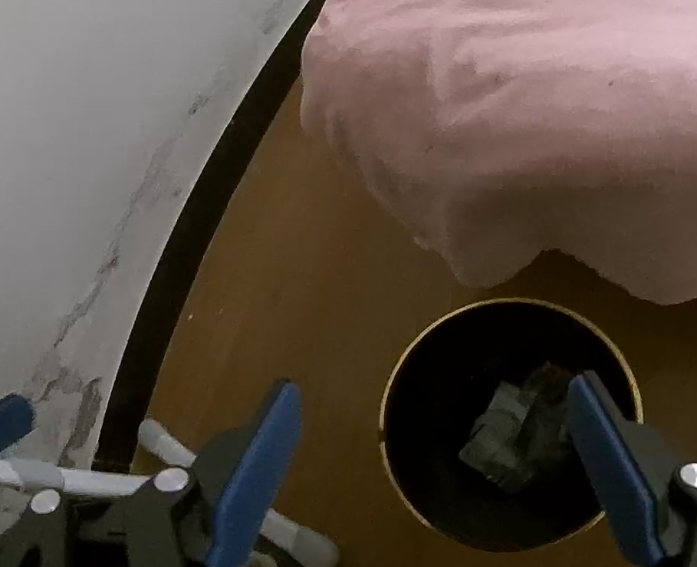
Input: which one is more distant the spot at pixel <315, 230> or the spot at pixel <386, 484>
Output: The spot at pixel <315, 230>
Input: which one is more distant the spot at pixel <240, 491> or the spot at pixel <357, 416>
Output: The spot at pixel <357, 416>
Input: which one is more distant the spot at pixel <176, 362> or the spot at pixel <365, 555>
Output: The spot at pixel <176, 362>
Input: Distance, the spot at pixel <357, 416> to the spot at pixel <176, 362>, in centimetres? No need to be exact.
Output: About 44 centimetres
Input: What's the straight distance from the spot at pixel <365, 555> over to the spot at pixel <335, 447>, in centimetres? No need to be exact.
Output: About 17 centimetres
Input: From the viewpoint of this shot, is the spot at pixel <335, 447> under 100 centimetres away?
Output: Yes
